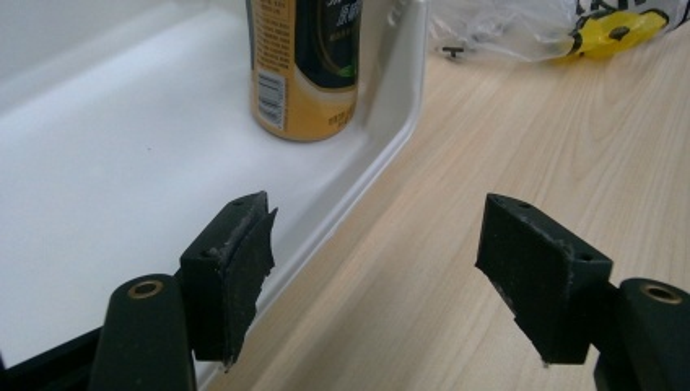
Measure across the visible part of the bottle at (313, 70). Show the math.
True size ≈ 5.1 cm
Opposite edges: (251, 70), (358, 70)
Apparent size = 358 - 251 = 107 px
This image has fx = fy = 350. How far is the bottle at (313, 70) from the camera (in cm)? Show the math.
Distance from the camera = focal length * true size / apparent size = 350 * 5.1 / 107 = 16.7 cm
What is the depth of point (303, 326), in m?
0.145
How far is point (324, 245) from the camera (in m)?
0.165
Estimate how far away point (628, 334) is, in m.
0.058
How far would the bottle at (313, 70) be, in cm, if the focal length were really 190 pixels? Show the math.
Distance from the camera = focal length * true size / apparent size = 190 * 5.1 / 107 = 9.1 cm
